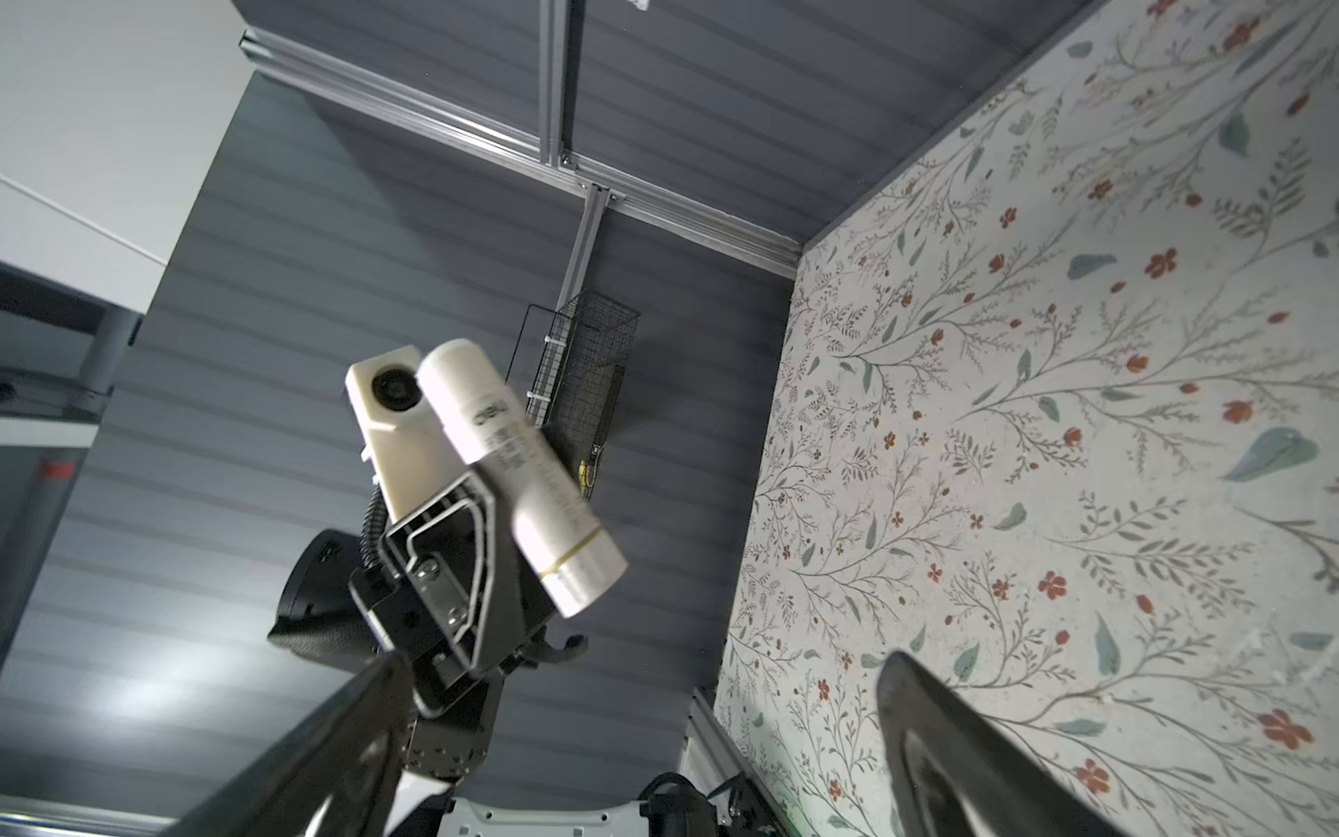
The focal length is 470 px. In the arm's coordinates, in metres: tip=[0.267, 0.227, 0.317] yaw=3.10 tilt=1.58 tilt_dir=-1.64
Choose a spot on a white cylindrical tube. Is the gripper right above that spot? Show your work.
White cylindrical tube: at (574, 556)
Going straight down, the gripper lands: right of the picture
Gap right in the picture: about -0.021 m
Gap up in the picture: about 0.049 m
Picture right, in the arm's axes = (cos(yaw), sin(yaw)) = (cos(3.10), sin(3.10)) = (-0.999, 0.042)
Picture up, in the arm's axes = (-sin(yaw), cos(yaw)) = (-0.042, -0.999)
Move = gap right * picture right + gap up * picture up = -0.021 * (-0.999, 0.042) + 0.049 * (-0.042, -0.999) = (0.019, -0.050) m
Target = tip + move = (0.267, 0.227) + (0.019, -0.050) = (0.286, 0.177) m
Length of the move = sqrt(0.019^2 + (-0.050)^2) = 0.053 m
Lined up (within 0.02 m)? 0.053 >= 0.02, so no
